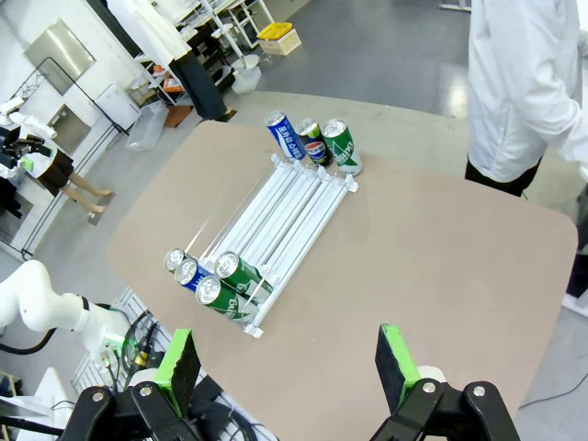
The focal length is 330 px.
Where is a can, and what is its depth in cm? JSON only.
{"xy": [337, 137], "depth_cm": 63.0}
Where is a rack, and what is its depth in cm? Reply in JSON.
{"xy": [272, 230], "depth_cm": 73.2}
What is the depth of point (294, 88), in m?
2.632
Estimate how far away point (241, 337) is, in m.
0.634
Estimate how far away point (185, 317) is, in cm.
71.8
